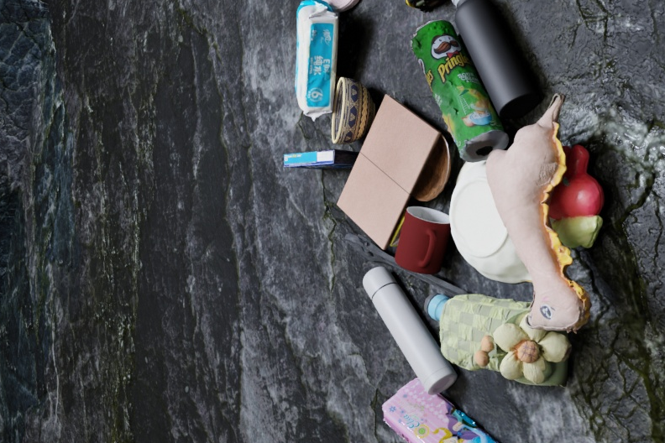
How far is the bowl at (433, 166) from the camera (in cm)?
119.6
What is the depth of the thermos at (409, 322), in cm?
121.2
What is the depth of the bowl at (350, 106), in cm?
130.5
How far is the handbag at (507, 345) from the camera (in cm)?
100.7
